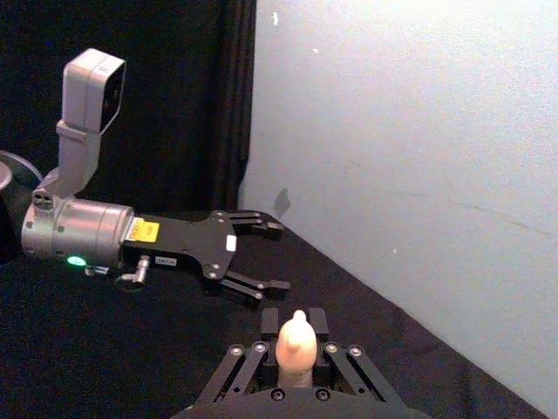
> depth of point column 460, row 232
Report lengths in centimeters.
42.7 cm
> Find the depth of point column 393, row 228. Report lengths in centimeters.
51.9 cm
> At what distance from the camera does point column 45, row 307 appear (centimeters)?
39.9 cm
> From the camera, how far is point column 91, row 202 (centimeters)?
30.0 cm
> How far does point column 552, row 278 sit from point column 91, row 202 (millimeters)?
451 mm
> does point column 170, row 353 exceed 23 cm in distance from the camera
yes
